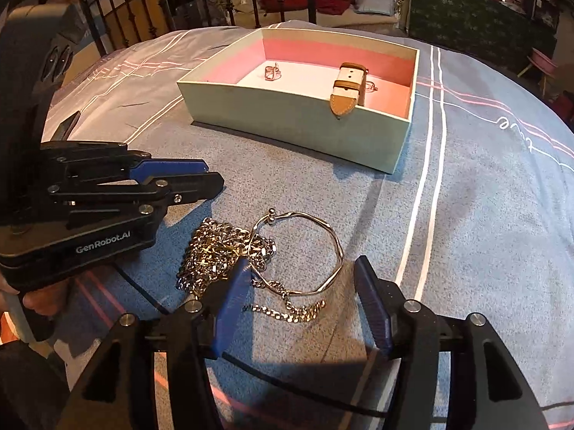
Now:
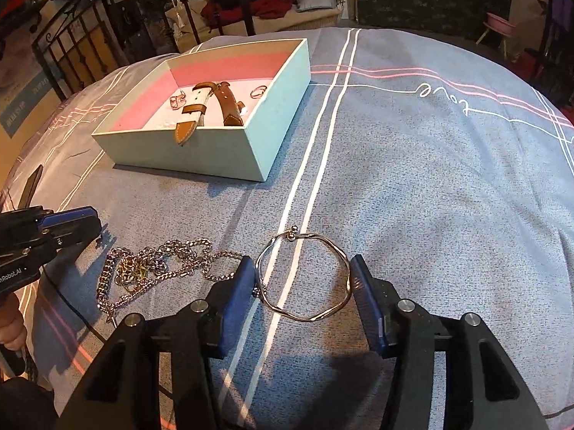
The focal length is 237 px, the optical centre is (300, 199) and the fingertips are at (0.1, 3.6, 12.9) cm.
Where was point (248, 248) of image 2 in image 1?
[386, 233]
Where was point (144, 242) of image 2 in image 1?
[254, 212]
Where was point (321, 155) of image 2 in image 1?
[437, 160]
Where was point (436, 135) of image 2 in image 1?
[514, 165]
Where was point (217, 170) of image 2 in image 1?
[345, 152]
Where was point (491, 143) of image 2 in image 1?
[546, 179]
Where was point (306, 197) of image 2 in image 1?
[431, 195]
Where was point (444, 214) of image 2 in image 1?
[520, 231]
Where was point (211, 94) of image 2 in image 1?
[362, 78]
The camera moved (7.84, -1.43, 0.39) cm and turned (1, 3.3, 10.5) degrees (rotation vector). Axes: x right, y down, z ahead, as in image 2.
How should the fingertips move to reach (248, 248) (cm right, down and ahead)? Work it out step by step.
In image 1: (386, 233)
Lens distortion: small
Without the rotation = (386, 233) rotated by (-1, -3.3, -10.5) degrees = (376, 222)
Parallax in x = 376 − 248 = 128 px
Pixels from centre = 376 − 300 = 76 px
Depth = (focal length × move right − pixels from centre × move ahead) ÷ parallax = (237 × 7.84 − 76 × 0.39) ÷ 128 = (1858.08 − 29.64) ÷ 128 = 1828.44 ÷ 128 = 14.3 cm
Right of the camera = (x − centre x) × depth ÷ focal length = (248 − 300) × 14.3 ÷ 237 = -3.1 cm
Down from the camera = (y − centre y) × depth ÷ focal length = (248 − 199) × 14.3 ÷ 237 = 3.0 cm
Offset = (right, down, depth) − fingertips = (-3.1, 3.0, 14.3) − (0.1, 3.6, 12.9) = (-3.2, -0.6, 1.4) cm
Would closing now pinch that exact spot? maybe
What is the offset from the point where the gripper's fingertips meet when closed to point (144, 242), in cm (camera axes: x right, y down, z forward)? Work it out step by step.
In image 1: (254, 212)
Lens distortion: too large to triangulate
Estimated depth ≈ 14.3 cm
Right of the camera ≈ -11.4 cm
Down from the camera ≈ 3.1 cm
Offset = (right, down, depth) − fingertips = (-11.4, 3.1, 14.3) − (0.1, 3.6, 12.9) = (-11.5, -0.5, 1.4) cm
Would closing now pinch that exact spot? no
